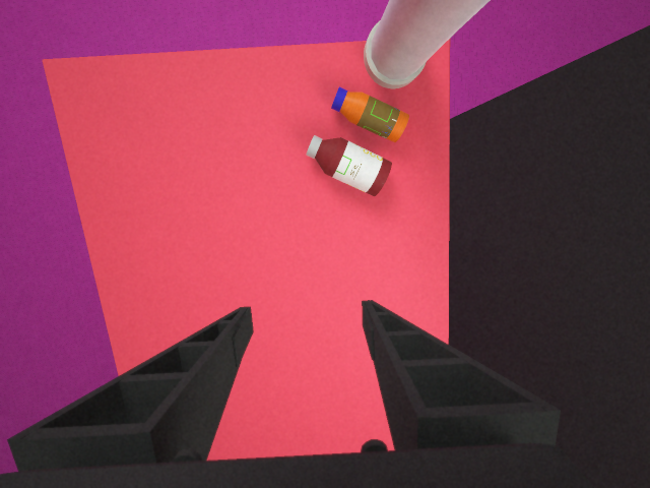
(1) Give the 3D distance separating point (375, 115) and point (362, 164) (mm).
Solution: 70
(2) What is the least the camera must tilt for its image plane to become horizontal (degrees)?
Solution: 12
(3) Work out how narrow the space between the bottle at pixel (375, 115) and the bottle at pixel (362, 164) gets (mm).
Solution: 27
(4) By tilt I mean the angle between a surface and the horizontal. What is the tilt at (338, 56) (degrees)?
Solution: 0
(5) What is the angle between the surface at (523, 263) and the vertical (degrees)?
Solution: 0
